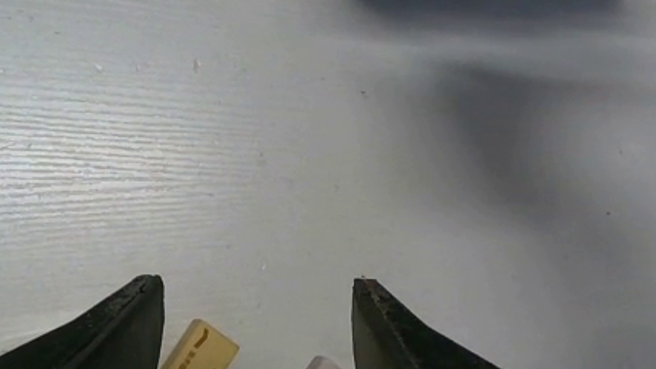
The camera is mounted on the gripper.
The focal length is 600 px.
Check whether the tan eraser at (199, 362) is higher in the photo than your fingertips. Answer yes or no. No
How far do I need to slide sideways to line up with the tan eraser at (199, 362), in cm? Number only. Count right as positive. -2.8
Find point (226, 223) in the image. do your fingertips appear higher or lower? Lower
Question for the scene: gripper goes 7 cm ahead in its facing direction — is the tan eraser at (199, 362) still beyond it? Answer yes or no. No
